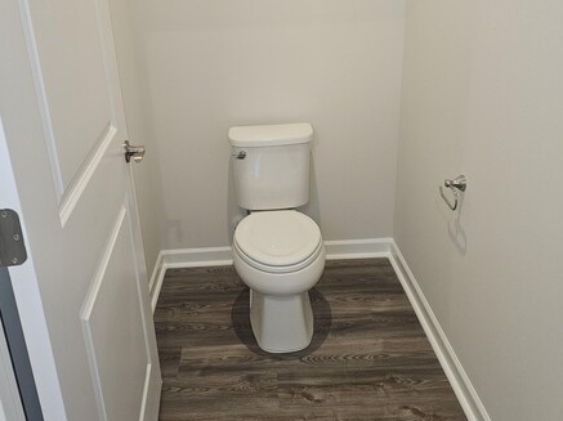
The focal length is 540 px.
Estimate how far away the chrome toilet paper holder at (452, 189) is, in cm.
173.1
